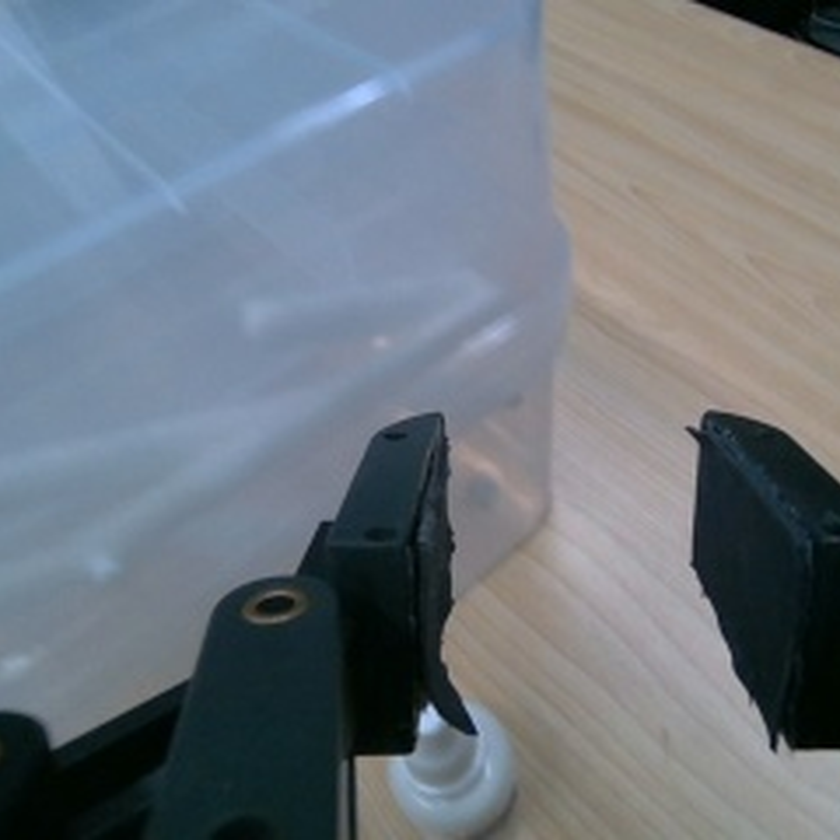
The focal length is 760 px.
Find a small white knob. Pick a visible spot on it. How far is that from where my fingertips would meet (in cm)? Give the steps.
Where the fingertips would meet: at (569, 464), depth ≈ 11.2 cm
Small white knob: at (453, 778), depth ≈ 16.7 cm
Ahead = object depth - fingertip depth = 16.7 - 11.2 = 5.5 cm
Right of the fingertips ≈ -2.1 cm
Down from the fingertips ≈ 7.2 cm
Straight-line distance = √(ahead² + right² + down²) = √(5.5² + (-2.1)² + 7.2²) = 9.3 cm
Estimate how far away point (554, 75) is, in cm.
47.0
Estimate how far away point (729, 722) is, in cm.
23.2
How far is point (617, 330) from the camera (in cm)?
33.4
